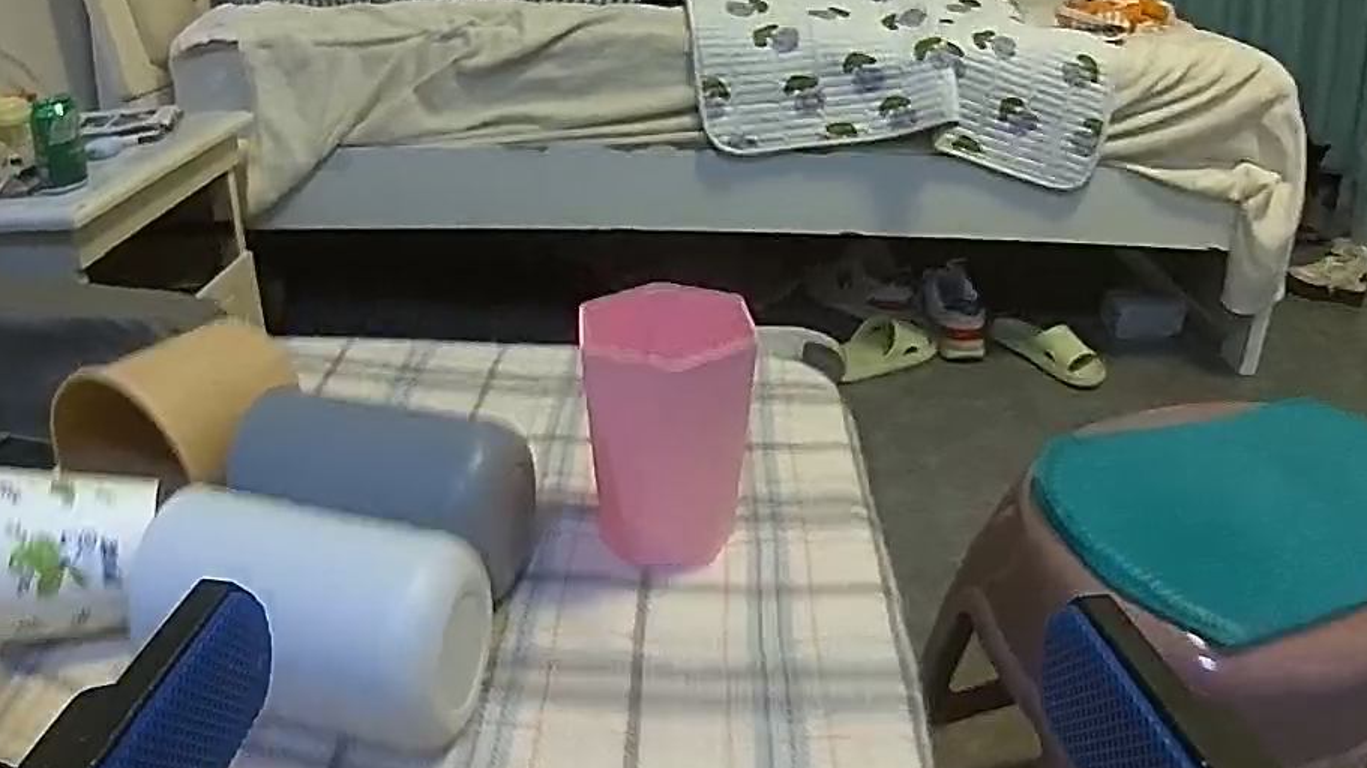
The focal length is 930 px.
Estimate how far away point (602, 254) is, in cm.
178.2
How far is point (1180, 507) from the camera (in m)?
0.440
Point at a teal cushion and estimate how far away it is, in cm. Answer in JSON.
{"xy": [1246, 519], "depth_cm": 42.6}
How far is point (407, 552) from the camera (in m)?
0.257
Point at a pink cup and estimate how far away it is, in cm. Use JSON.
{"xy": [663, 425], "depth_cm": 31.9}
